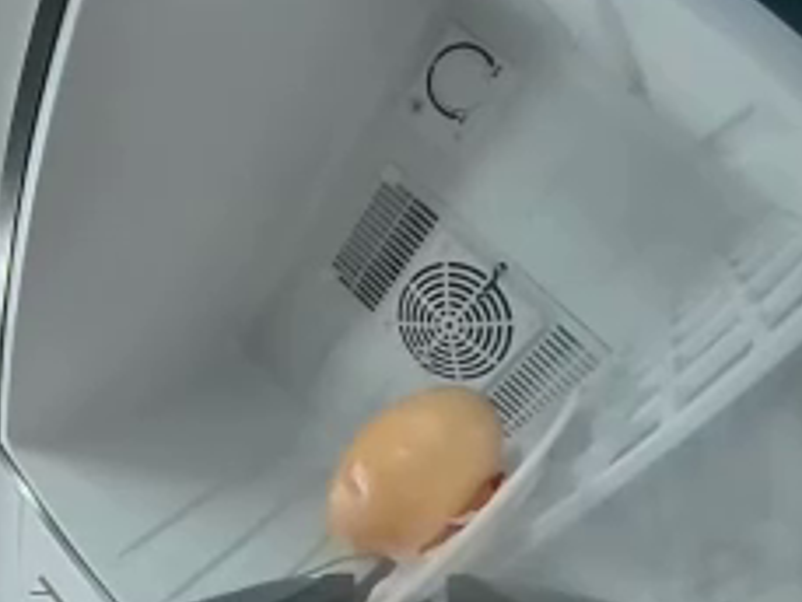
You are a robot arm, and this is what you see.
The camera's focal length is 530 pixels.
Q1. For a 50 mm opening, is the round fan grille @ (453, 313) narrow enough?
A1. No.

